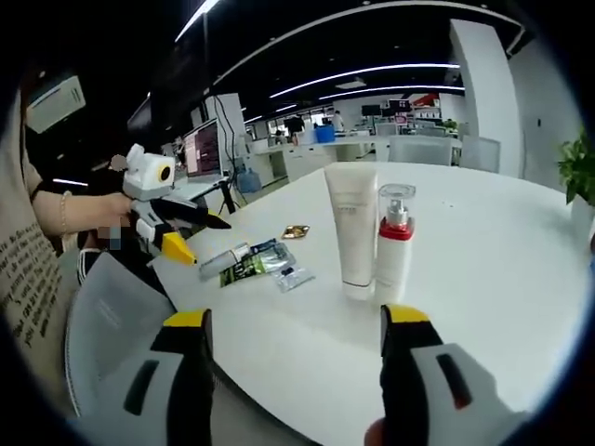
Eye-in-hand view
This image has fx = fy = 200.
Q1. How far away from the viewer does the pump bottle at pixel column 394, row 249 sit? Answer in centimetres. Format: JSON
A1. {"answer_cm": 19}

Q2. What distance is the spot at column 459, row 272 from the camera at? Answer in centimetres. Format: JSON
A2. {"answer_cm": 24}

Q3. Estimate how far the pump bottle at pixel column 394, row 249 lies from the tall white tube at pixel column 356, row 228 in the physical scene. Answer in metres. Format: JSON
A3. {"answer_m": 0.05}

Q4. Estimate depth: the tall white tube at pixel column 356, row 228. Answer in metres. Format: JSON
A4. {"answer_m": 0.21}

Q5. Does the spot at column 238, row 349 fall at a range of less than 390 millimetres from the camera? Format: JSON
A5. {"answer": true}

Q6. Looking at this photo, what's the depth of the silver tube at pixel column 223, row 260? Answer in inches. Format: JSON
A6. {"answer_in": 15}

